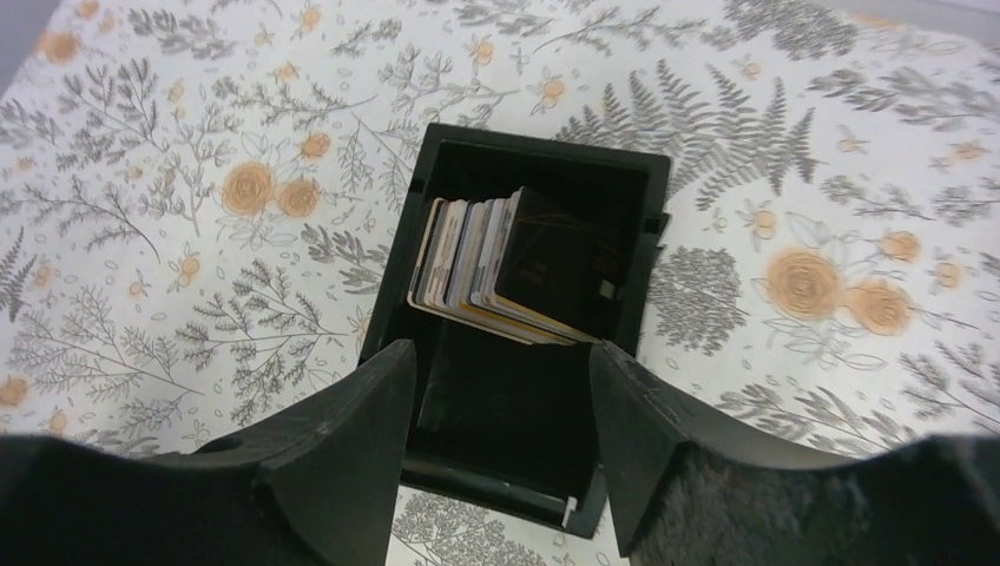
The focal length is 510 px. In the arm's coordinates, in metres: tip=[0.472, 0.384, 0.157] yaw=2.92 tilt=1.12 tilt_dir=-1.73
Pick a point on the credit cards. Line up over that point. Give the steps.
Credit cards: pixel (502, 262)
Going straight down, the gripper lands at: (542, 381)
Gap right in the picture ≈ -0.011 m
Gap up in the picture ≈ 0.051 m
Picture right, in the arm's axes = (cos(yaw), sin(yaw)) = (cos(2.92), sin(2.92)) = (-0.976, 0.220)
Picture up, in the arm's axes = (-sin(yaw), cos(yaw)) = (-0.220, -0.976)
Move = gap right × picture right + gap up × picture up = -0.011 × (-0.976, 0.220) + 0.051 × (-0.220, -0.976) = (0.000, -0.052) m
Target = tip + move = (0.472, 0.384) + (0.000, -0.052) = (0.472, 0.332) m
Distance to move = √(0.000² + (-0.052)²) = 0.052 m
Lined up before the move (within 0.02 m)? 0.052 ≥ 0.02, so no
